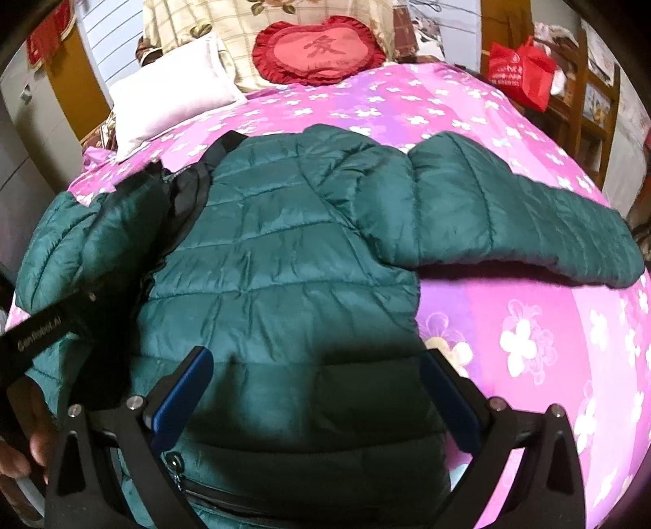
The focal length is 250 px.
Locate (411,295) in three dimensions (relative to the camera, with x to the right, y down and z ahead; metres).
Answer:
(0.060, 0.011, 0.146)

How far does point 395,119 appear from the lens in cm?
33.5

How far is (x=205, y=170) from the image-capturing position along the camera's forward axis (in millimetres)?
255

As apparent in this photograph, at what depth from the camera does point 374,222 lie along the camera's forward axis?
15.2cm

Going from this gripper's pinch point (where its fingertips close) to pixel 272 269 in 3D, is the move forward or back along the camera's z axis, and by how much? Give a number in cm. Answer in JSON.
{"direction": "forward", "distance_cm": 3.7}

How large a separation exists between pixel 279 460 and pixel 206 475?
1.77 inches

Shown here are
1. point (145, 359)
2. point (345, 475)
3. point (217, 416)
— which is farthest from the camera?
point (145, 359)

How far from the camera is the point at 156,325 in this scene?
0.152 meters

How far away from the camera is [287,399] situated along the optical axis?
0.117m

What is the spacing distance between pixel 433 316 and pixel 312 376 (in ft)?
0.300

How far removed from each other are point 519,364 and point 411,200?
13.8cm

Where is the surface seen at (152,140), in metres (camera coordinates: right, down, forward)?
(-0.464, -0.394, 0.523)

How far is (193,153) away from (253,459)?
1.531 ft

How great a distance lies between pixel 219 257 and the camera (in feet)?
0.602

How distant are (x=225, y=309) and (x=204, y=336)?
0.023 m

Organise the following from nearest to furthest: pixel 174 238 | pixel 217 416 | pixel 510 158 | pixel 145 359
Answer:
pixel 217 416 → pixel 145 359 → pixel 174 238 → pixel 510 158

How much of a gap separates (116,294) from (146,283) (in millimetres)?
32

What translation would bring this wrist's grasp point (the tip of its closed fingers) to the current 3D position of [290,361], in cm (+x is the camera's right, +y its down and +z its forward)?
(-1.4, 0.8, 0.0)

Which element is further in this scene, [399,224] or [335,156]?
[335,156]

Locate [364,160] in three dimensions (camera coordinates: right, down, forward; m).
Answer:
(0.045, -0.105, 0.202)

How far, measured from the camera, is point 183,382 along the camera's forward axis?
7.8 centimetres

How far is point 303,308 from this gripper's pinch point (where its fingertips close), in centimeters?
2.6

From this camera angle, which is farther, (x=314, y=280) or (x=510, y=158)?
(x=510, y=158)

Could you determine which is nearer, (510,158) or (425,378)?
(425,378)

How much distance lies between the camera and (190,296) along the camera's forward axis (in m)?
0.164

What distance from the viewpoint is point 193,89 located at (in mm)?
500

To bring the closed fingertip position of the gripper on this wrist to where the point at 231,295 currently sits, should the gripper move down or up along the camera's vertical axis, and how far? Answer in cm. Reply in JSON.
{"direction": "up", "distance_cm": 2.5}
